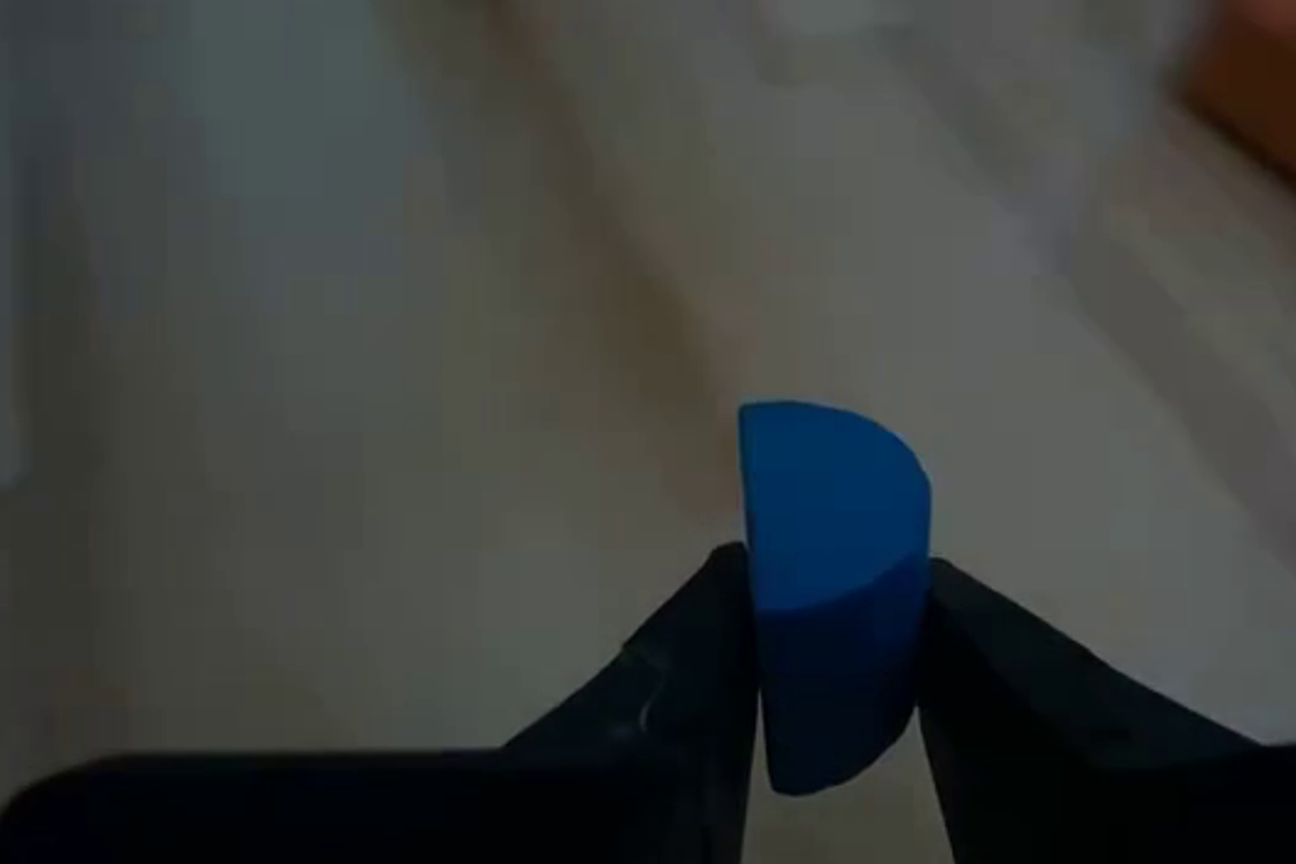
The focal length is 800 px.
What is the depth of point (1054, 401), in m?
0.209
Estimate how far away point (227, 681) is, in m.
0.146
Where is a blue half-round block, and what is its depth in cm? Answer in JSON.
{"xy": [828, 578], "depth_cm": 7.7}
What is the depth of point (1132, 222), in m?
0.253
